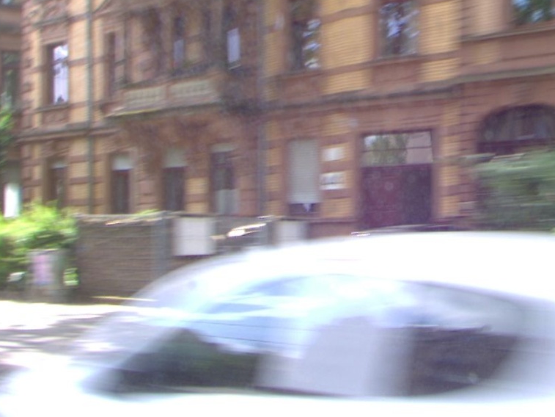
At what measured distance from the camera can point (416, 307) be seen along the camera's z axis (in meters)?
2.41

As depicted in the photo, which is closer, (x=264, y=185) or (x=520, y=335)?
(x=520, y=335)

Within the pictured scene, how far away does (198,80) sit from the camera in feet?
65.7

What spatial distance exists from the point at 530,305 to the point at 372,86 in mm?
16175

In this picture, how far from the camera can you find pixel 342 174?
60.4 feet

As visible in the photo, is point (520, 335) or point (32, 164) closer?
point (520, 335)

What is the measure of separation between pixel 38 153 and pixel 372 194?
13.4m

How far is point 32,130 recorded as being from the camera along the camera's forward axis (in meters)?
26.4

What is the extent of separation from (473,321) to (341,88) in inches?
629

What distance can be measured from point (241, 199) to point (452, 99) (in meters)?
6.74

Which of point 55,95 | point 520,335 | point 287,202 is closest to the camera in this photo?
point 520,335

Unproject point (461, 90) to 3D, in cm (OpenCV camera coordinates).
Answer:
(425, -264, 1630)

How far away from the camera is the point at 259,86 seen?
65.8 feet

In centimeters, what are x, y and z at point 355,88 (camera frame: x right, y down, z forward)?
(198, -289, 1814)

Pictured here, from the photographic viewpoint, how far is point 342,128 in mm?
18447

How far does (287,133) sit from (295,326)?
16301 millimetres

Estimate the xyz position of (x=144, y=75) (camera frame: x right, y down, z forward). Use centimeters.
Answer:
(-383, -378, 2287)

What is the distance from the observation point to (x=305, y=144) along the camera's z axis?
64.0ft

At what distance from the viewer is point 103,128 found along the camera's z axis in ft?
79.2

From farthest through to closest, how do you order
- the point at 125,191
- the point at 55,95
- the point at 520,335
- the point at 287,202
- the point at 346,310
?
the point at 55,95 → the point at 125,191 → the point at 287,202 → the point at 520,335 → the point at 346,310

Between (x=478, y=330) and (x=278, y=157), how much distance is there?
56.1 ft

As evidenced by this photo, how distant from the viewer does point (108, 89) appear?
24.4 metres

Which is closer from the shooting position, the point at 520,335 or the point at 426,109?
the point at 520,335
